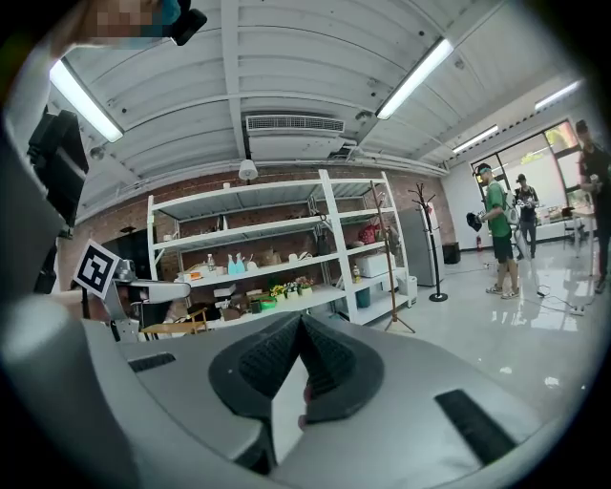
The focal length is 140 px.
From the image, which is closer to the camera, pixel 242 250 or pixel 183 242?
pixel 183 242

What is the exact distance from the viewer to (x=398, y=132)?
198.6 centimetres

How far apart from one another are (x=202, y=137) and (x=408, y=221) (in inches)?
142.30

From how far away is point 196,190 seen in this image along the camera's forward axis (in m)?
1.79

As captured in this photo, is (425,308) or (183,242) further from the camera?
(425,308)

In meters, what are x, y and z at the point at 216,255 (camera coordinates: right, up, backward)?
(-1.184, -0.145, -1.797)

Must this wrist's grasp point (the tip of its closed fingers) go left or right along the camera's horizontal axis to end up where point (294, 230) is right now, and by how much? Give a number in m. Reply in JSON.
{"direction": "left", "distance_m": 0.114}

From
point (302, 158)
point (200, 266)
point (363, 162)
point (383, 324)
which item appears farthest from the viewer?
point (363, 162)

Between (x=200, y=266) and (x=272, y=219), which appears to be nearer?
(x=200, y=266)

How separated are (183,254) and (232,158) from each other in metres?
1.71

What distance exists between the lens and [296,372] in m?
1.14

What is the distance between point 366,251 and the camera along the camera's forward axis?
232.9 centimetres

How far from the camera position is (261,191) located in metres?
1.52

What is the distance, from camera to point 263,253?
175.1 cm

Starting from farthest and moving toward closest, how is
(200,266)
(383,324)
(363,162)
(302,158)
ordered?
(363,162)
(302,158)
(383,324)
(200,266)

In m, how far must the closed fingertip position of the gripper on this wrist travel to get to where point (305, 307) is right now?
1.37

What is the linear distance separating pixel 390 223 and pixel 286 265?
2295 millimetres

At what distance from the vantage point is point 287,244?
80.50 inches

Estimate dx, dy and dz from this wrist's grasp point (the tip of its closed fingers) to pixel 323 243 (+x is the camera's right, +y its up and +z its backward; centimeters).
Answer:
(21.8, 7.2, -140.4)

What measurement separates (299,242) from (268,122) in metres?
1.60

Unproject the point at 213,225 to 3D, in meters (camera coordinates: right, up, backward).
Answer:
(-1.244, 0.264, -1.809)

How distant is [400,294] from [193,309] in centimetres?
280.7

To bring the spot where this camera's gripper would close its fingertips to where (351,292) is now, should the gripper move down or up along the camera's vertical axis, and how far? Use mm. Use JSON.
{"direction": "down", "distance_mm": 473}

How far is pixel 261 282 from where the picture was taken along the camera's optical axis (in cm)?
191.0

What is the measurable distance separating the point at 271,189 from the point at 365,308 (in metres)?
1.91

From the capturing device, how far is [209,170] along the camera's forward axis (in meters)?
1.79

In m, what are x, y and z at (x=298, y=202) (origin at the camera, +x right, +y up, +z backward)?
(-0.071, 0.614, -2.066)
